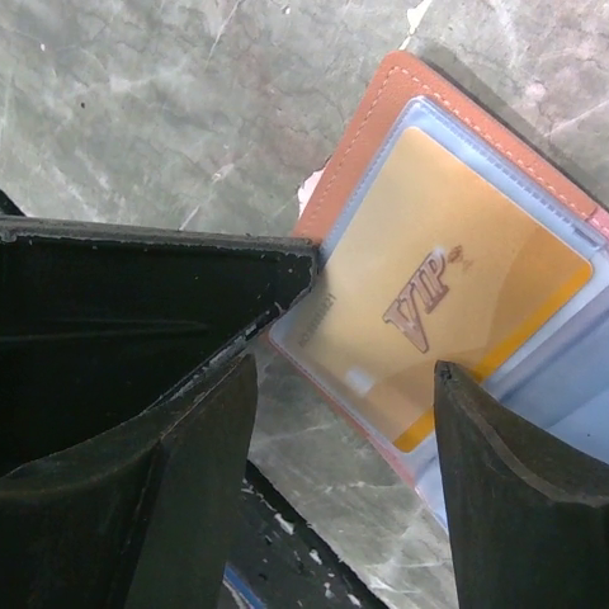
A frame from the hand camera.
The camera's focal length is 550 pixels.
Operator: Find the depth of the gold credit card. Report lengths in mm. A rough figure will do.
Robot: about 141mm
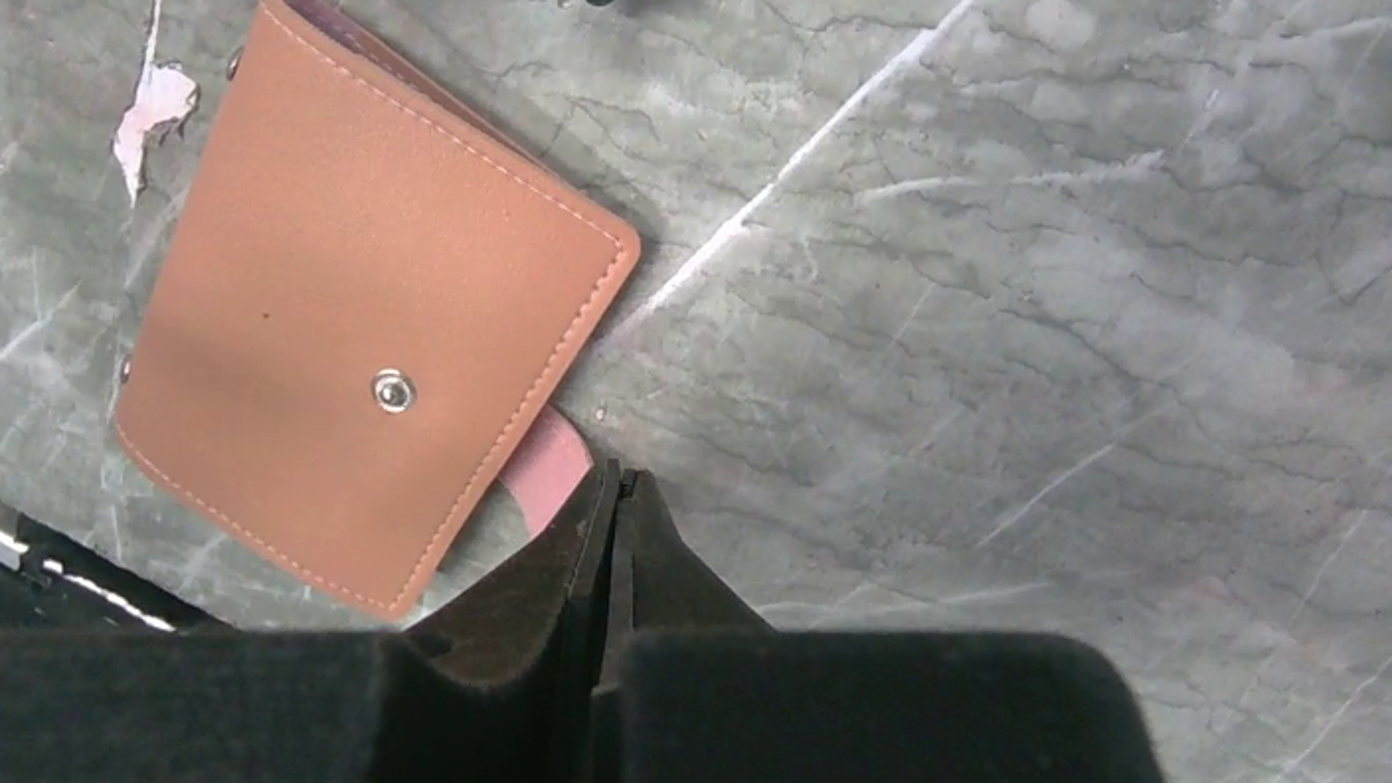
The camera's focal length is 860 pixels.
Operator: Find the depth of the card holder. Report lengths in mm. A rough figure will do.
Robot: about 156mm
